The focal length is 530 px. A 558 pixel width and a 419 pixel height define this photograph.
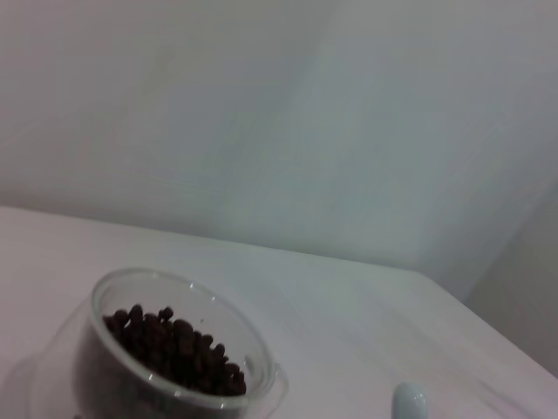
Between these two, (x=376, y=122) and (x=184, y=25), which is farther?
(x=376, y=122)

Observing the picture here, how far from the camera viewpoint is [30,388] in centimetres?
26.6

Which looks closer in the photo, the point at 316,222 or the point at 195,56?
the point at 195,56

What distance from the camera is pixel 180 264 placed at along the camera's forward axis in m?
0.473

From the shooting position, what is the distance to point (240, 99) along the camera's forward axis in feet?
1.600

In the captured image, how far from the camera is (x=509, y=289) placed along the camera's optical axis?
3.466ft

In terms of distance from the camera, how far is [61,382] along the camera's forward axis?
27.9 cm

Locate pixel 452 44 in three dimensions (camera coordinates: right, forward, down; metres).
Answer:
(0.204, 0.612, -0.192)

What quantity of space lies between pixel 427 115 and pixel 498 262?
538 millimetres

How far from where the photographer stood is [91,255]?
0.406 meters

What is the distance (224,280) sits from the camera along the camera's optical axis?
0.492 meters

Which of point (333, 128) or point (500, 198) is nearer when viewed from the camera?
point (333, 128)

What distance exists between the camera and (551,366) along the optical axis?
0.991m

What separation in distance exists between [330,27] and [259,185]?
174 mm

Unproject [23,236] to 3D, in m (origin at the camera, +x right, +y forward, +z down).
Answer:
(-0.178, 0.381, 0.017)

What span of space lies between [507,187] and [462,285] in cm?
24.0

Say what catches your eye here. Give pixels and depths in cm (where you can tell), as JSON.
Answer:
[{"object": "glass", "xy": [157, 366]}, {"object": "beans", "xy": [175, 348], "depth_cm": 24.2}]

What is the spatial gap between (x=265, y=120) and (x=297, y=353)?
0.223 m
